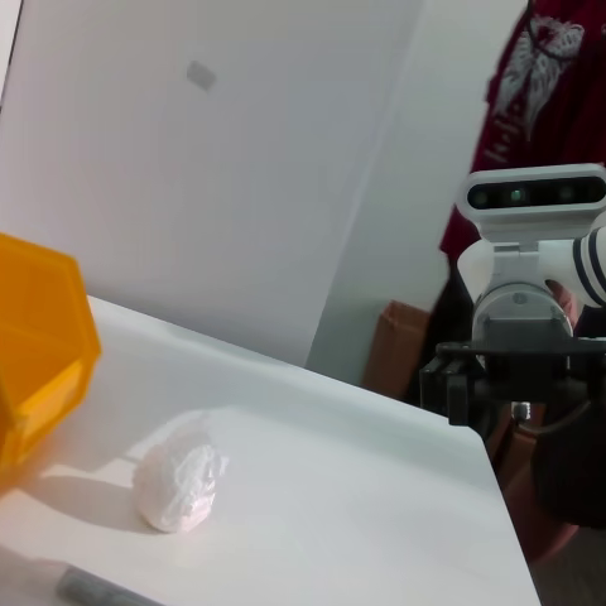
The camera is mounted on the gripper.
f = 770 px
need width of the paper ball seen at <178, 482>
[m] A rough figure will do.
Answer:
0.07 m or so.
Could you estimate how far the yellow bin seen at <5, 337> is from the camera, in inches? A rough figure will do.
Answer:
Close to 21 in.
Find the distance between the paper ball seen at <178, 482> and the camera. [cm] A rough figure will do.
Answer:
It's roughly 48 cm from the lens.
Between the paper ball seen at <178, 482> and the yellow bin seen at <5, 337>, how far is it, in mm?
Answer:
It's about 166 mm.
